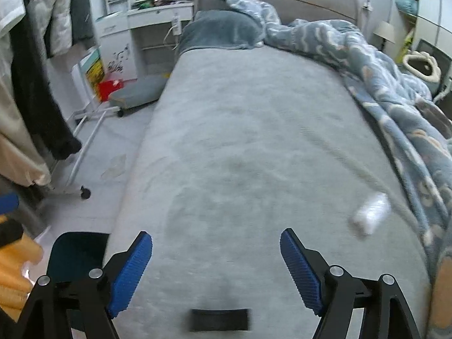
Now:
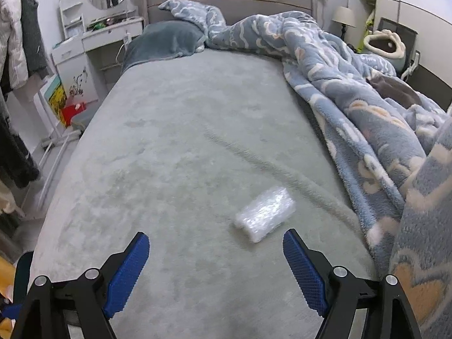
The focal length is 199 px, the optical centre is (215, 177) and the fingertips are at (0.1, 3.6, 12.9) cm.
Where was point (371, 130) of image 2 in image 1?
[429, 157]
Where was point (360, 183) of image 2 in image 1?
[419, 197]
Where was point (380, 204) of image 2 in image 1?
[433, 215]
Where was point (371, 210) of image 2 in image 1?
[426, 219]
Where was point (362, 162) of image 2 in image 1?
[423, 181]
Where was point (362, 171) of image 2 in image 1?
[422, 188]
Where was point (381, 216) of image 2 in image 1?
[433, 224]
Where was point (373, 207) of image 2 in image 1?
[428, 217]
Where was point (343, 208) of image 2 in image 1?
[410, 214]
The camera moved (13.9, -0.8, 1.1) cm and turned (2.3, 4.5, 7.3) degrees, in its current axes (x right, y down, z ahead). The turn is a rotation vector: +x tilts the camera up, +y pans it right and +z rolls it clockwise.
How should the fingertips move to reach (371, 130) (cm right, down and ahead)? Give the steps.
Match in image 1: (429, 157)
Lens distortion: too large to triangulate
Depth ≈ 21.9 cm
Right of the camera ≈ 22.7 cm
Down from the camera ≈ -6.9 cm
From the fingertips = (right, down, depth) − fingertips = (22.7, -6.9, 21.9) − (0.1, 3.6, 12.9) = (22.6, -10.5, 9.0) cm
Between the fingers? no
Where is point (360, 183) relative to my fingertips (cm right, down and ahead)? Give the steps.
Match in image 1: (419, 197)
Lens distortion: too large to triangulate
Depth ≈ 21.0 cm
Right of the camera ≈ 18.8 cm
Down from the camera ≈ 0.8 cm
From the fingertips = (right, down, depth) − fingertips = (18.8, 0.8, 21.0) − (0.1, 3.6, 12.9) = (18.7, -2.8, 8.1) cm
Between the fingers? no
